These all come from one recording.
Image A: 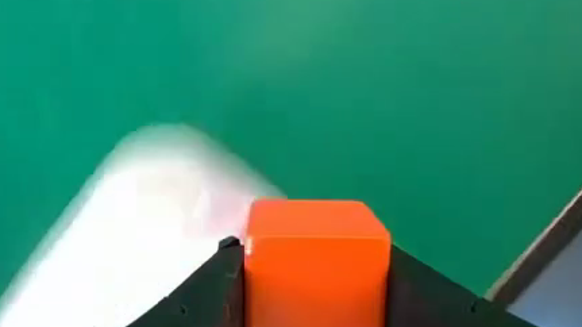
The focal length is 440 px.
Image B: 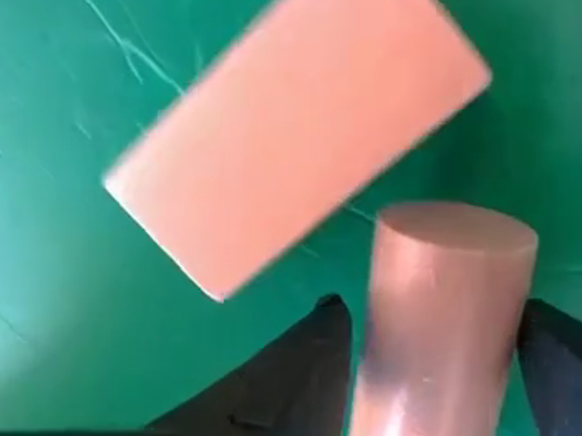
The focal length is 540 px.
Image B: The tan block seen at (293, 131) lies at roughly 7.6 cm from the camera.
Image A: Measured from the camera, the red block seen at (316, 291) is 8.7 cm away.
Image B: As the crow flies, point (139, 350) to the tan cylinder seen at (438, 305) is 8.6 cm.
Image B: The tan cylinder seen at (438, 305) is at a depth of 8.3 cm.
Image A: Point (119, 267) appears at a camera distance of 24.7 cm.
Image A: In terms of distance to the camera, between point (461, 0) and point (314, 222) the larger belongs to point (461, 0).
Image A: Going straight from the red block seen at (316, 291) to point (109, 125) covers 18.1 cm.
